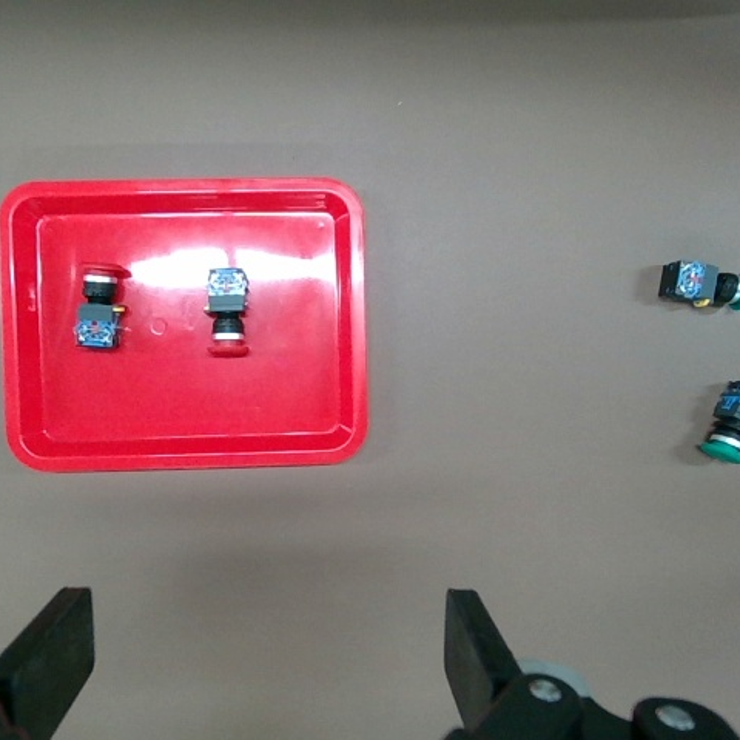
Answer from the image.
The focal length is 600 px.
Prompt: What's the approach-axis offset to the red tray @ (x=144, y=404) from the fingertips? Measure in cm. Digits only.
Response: 41.0

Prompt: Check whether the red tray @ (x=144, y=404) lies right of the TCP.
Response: no

